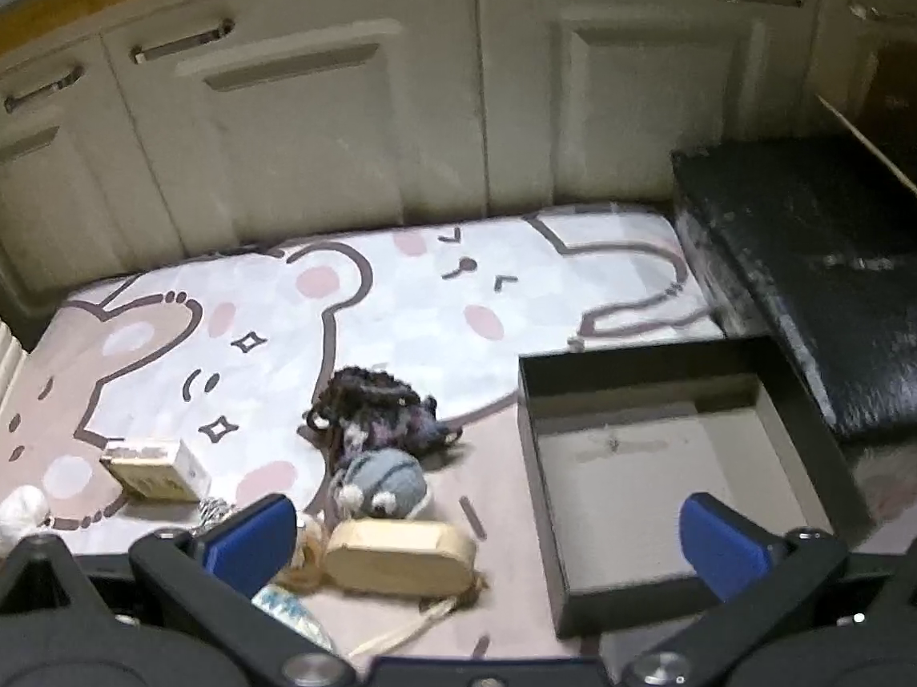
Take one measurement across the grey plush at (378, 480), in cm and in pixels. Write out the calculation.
True size ≈ 4.3 cm
Edges: (378, 450), (380, 518)
Size in the image = √((380 - 378)² + (518 - 450)²) = 68 px
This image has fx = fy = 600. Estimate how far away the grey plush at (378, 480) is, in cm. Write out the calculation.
Distance = focal length × true size / size in the image = 600 × 4.3 / 68 = 37.9 cm
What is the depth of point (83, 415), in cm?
47.4
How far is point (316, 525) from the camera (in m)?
0.367
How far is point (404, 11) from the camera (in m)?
0.456
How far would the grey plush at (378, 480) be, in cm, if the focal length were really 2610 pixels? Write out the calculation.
Distance = focal length × true size / size in the image = 2610 × 4.3 / 68 = 165.0 cm
